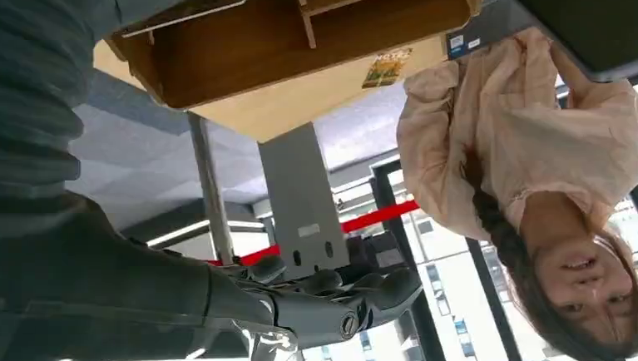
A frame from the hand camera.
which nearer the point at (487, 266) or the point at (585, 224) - the point at (585, 224)
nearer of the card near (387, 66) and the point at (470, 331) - the card near (387, 66)
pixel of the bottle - not found
